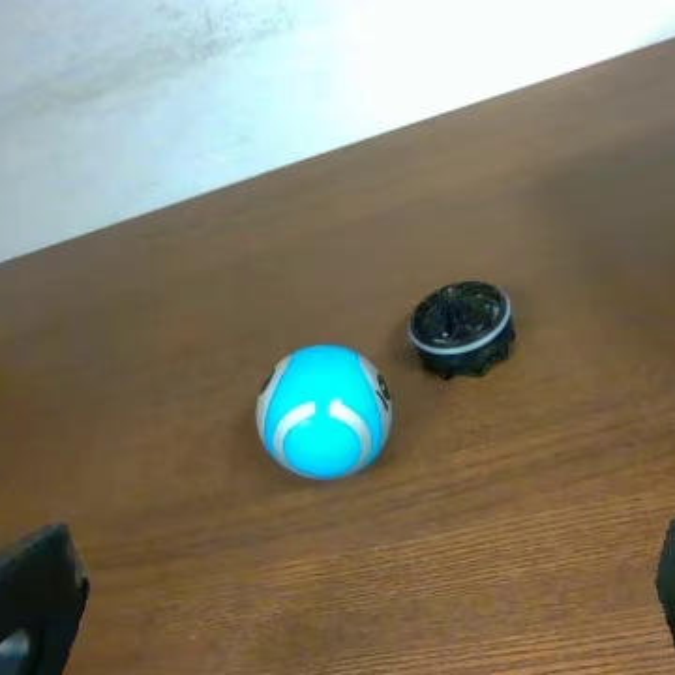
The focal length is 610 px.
Query: Tell me how far the end effector's fingertips are from the blue ball at pixel (323, 413).
A: 0.156 m
B: 0.095 m
Result: A
